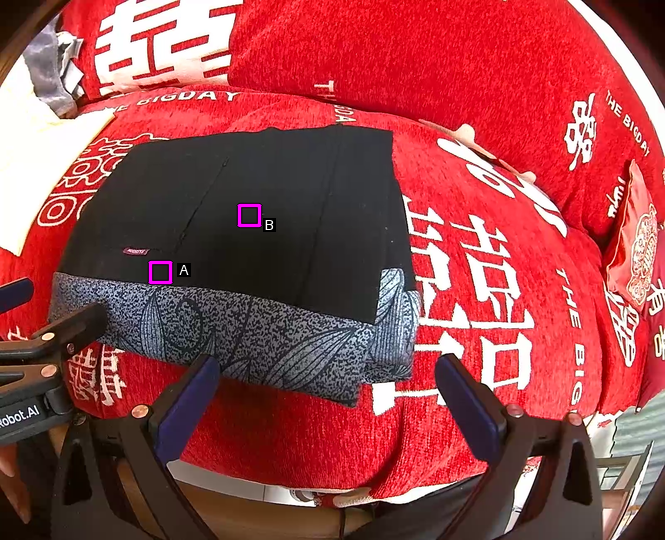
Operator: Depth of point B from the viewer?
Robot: 5.5 inches
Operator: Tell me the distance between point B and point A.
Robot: 2.4 inches
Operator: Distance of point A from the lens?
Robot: 4.7 inches
